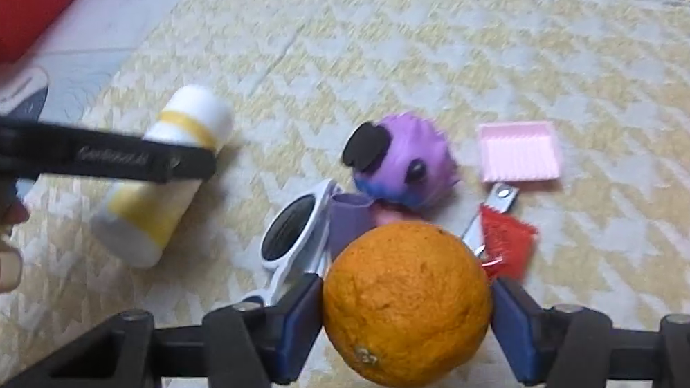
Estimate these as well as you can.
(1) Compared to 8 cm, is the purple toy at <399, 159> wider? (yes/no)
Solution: No.
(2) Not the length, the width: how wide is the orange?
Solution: 4.4 cm.
